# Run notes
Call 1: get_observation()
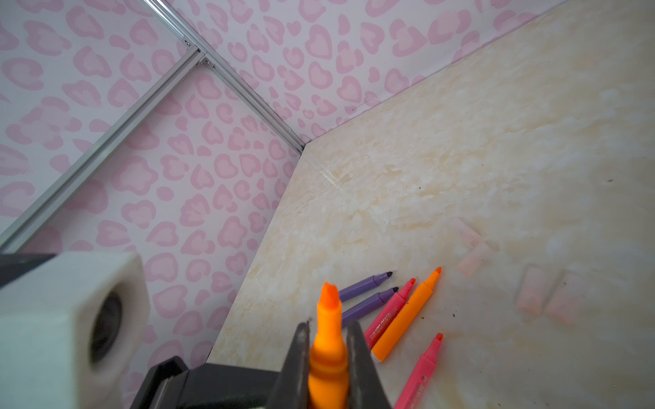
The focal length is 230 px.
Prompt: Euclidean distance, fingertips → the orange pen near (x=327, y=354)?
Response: Looks like 23 millimetres.

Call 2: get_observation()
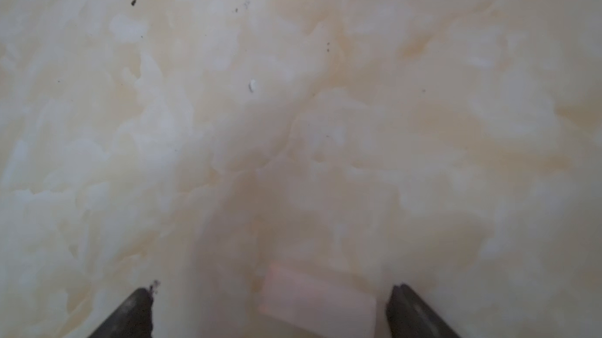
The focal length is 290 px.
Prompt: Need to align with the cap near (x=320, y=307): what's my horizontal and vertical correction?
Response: 19 millimetres to the right and 9 millimetres down should do it.

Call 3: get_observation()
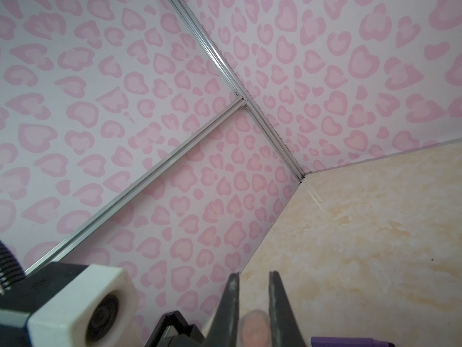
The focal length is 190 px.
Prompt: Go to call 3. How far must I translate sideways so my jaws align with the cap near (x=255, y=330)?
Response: Probably 2 millimetres to the right.

